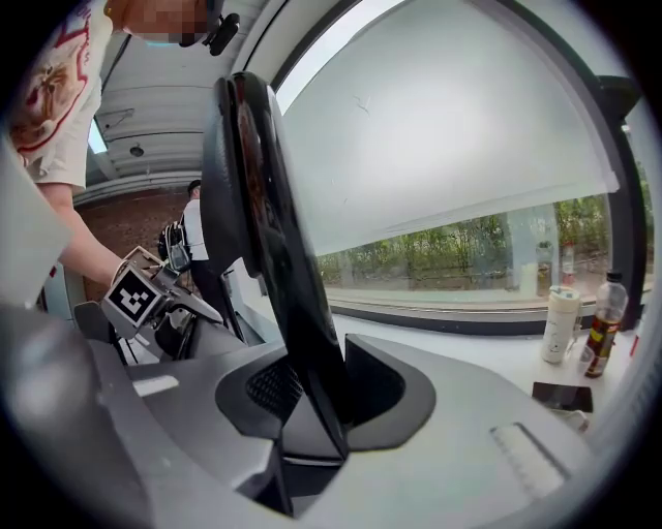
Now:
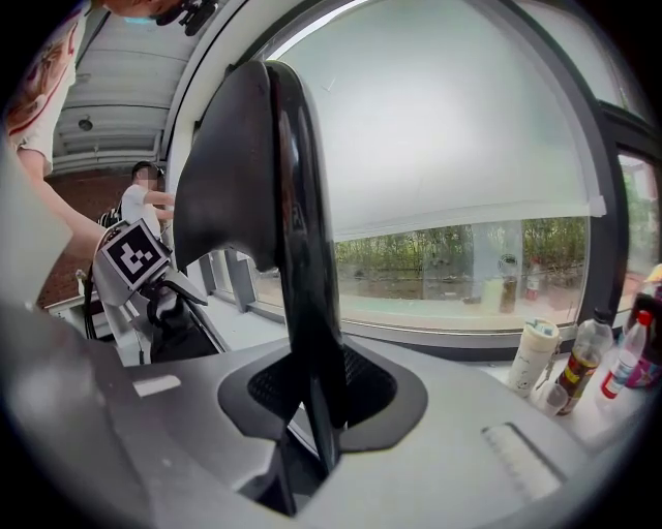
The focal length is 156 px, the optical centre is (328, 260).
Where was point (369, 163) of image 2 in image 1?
[411, 171]
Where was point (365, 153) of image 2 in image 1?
[406, 163]
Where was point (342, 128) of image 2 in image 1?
[384, 143]
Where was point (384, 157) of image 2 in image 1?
[422, 165]
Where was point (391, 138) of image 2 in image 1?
[426, 149]
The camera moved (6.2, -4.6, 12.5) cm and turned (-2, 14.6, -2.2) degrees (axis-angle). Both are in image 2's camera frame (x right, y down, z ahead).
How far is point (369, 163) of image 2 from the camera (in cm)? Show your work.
Same point in image 1: (411, 171)
Lens distortion: too large to triangulate
Depth by eye ≈ 43.0 cm
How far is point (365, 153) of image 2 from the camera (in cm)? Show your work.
Same point in image 1: (406, 163)
Lens distortion: too large to triangulate
Depth by eye ≈ 42.8 cm
